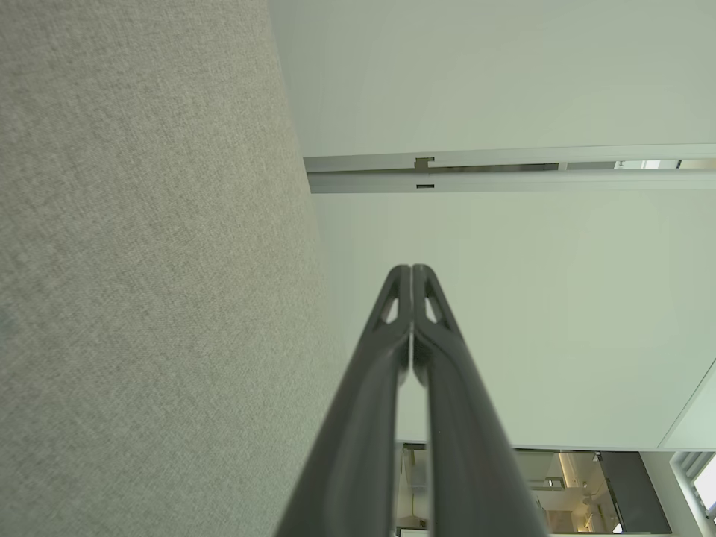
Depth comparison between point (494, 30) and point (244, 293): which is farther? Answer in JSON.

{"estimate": "point (494, 30)"}

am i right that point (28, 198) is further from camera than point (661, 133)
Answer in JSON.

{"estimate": false}

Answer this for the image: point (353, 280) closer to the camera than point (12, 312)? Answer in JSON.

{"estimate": false}

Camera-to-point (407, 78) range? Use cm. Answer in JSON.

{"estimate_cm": 57.9}

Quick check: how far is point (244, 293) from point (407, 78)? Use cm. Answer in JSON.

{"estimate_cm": 48.2}

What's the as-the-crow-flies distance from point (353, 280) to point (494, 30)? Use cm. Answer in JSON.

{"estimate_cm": 55.6}

